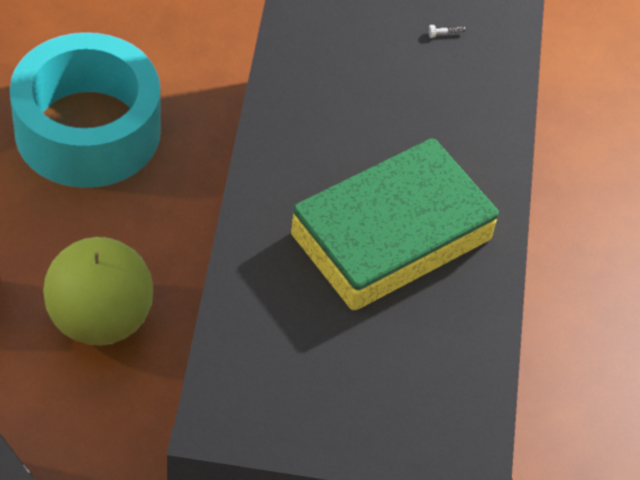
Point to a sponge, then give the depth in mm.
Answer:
[393, 223], 839 mm

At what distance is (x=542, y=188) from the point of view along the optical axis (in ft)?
3.91

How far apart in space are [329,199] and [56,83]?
16.17 inches

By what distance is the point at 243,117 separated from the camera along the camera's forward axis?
0.91 meters

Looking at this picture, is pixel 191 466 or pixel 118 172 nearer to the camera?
pixel 191 466

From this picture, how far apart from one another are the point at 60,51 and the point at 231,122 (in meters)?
0.14

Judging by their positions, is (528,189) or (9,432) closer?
(528,189)

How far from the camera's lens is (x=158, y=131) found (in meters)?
1.18

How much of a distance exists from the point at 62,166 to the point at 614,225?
0.40m

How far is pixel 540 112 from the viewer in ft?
4.05

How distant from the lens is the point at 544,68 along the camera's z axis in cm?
126.2

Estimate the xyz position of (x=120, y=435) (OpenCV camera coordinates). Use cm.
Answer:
(-13.0, 12.7, 104.3)

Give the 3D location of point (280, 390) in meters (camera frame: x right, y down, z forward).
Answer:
(-0.020, 0.075, 0.803)

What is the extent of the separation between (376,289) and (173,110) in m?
0.42

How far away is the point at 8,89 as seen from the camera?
1.21 meters

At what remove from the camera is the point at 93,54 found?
3.866ft

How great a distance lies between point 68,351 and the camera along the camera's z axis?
107.7 centimetres
